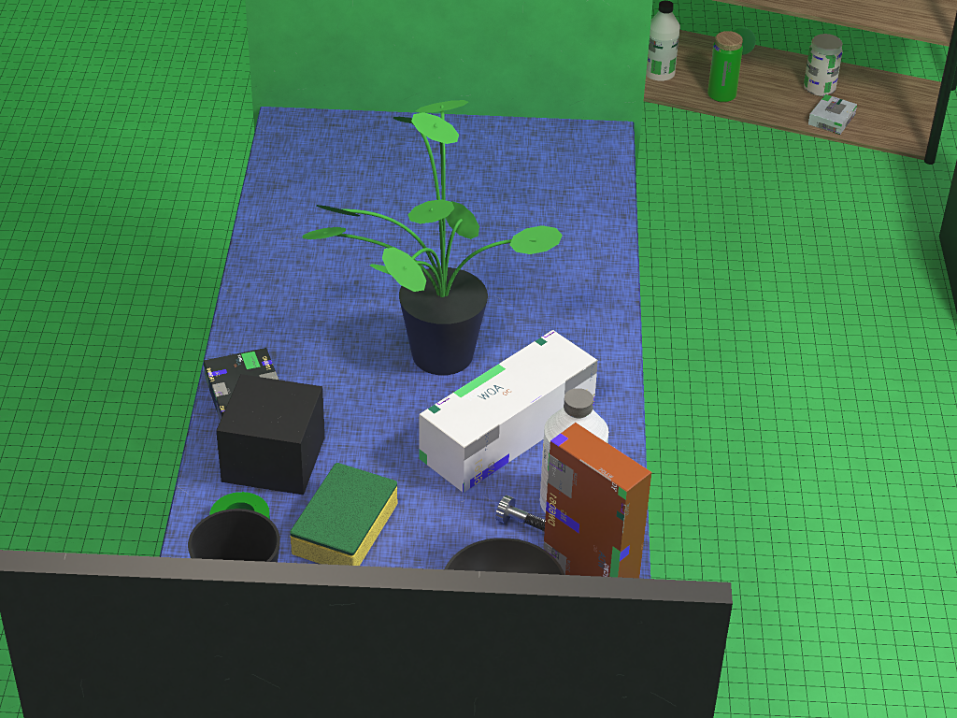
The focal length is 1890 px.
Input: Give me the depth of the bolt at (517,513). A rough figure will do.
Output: 2.0 metres from the camera.
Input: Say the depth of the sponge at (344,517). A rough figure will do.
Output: Approximately 2.0 metres.
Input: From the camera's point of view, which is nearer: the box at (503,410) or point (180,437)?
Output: Pretty sure it's the box at (503,410).
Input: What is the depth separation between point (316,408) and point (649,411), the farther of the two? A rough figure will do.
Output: Approximately 1.2 metres.
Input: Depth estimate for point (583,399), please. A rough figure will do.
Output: 1.9 metres or so.
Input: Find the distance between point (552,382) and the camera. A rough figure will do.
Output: 2.1 metres, roughly.
